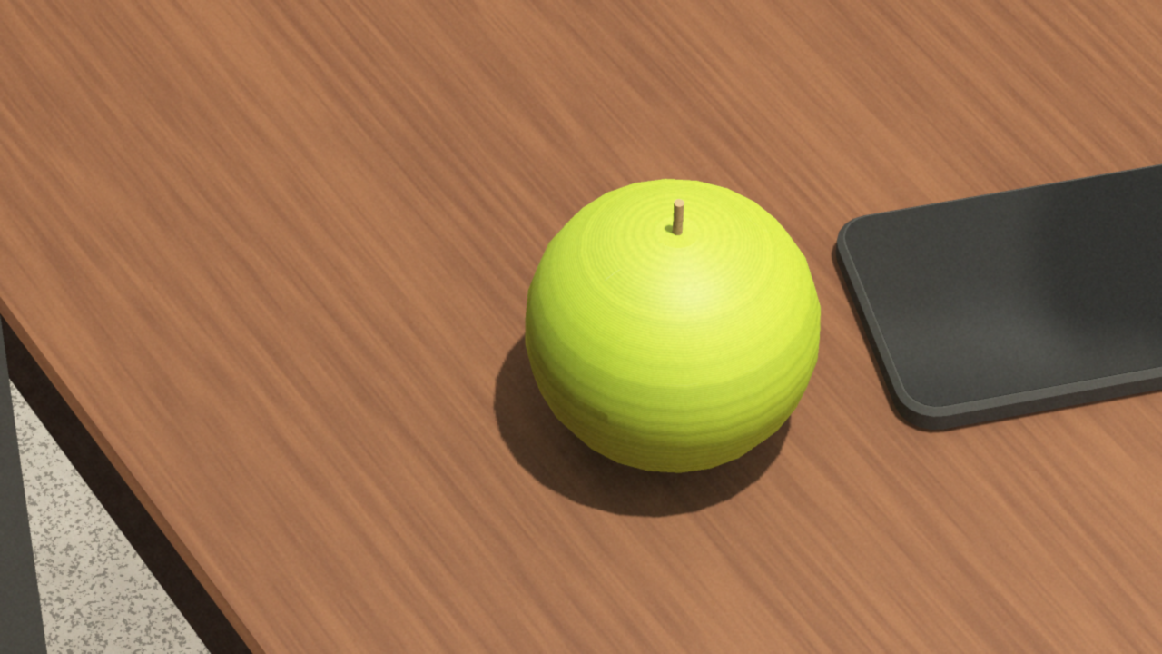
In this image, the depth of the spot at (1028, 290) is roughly 100.5 centimetres.
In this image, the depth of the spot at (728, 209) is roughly 94.4 centimetres.
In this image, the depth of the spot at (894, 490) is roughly 97.0 centimetres.
